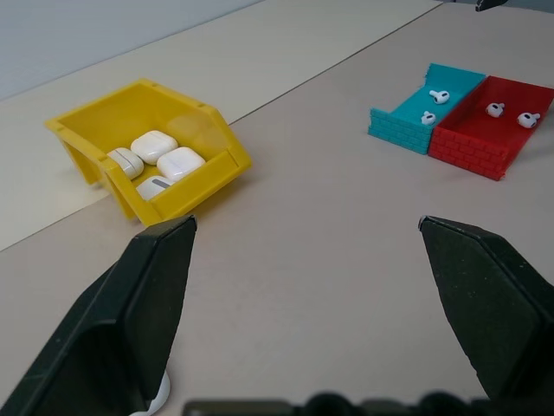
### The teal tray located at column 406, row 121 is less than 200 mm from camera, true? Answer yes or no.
No.

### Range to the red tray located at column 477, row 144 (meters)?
Somewhere near 0.294 m.

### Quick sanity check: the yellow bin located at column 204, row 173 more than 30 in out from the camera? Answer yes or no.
No.

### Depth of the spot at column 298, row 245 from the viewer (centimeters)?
Roughly 26.6 cm.

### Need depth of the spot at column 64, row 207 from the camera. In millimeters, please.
Roughly 327 mm.

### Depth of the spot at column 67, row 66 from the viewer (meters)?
I'd say 0.571 m.

